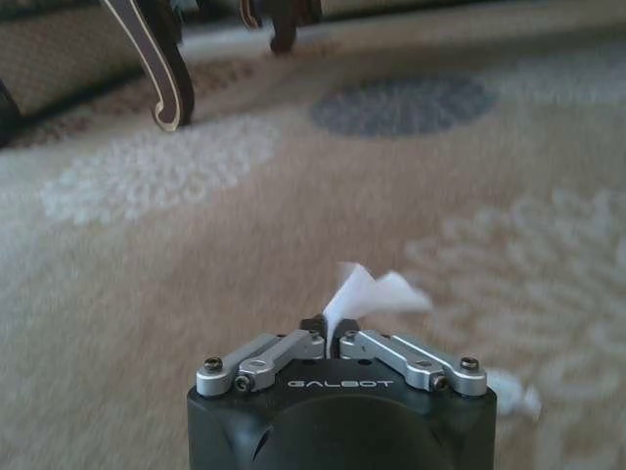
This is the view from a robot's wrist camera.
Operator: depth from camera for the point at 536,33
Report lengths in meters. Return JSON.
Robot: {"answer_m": 1.032}
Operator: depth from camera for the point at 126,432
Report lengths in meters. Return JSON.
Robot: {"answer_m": 0.289}
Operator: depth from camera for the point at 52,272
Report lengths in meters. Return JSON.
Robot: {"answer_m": 0.479}
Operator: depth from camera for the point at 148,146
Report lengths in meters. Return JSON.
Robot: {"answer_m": 0.802}
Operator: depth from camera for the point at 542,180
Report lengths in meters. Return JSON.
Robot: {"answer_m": 0.468}
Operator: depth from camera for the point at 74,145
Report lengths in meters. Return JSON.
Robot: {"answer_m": 0.890}
